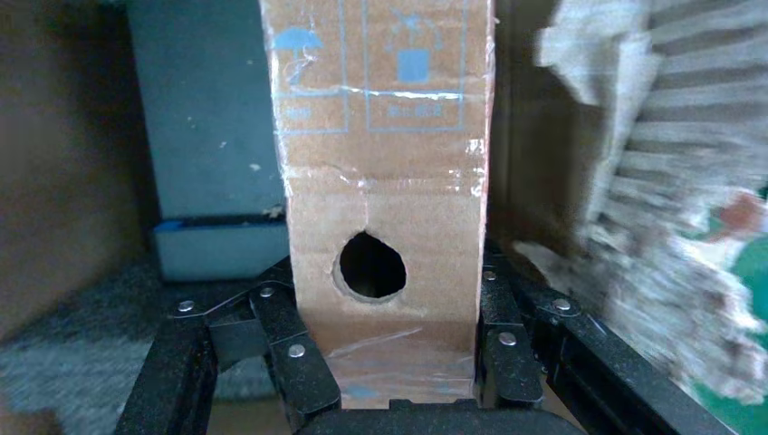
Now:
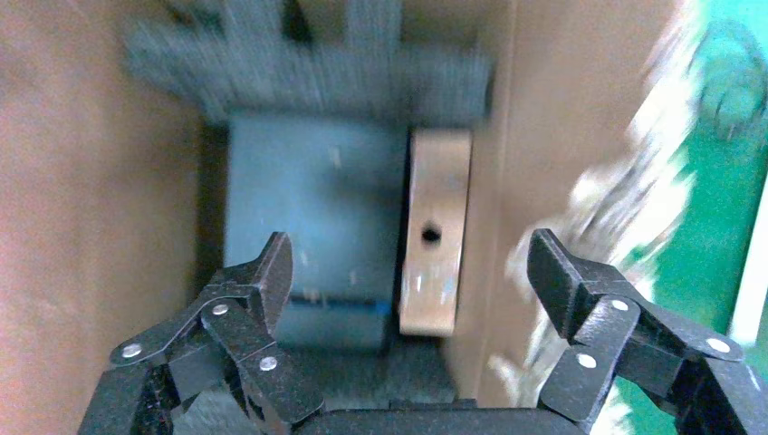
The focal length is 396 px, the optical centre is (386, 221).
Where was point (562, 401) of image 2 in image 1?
on the gripper
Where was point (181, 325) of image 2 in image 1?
on the gripper
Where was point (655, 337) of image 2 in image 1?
on the gripper
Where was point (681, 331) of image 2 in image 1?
on the gripper
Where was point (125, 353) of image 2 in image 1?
on the gripper
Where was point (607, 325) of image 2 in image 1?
on the gripper
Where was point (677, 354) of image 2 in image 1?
on the gripper
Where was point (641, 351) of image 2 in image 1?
on the gripper
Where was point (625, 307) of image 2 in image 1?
on the gripper
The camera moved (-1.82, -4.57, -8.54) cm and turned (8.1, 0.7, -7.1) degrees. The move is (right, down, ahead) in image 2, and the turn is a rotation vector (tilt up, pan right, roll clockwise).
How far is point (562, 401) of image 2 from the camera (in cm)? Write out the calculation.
Match in image 1: it moves with the camera, so can't triangulate
Depth by eye ~ 7.3 cm
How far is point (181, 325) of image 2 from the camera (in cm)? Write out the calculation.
Match in image 1: it moves with the camera, so can't triangulate
Depth by eye ~ 9.9 cm
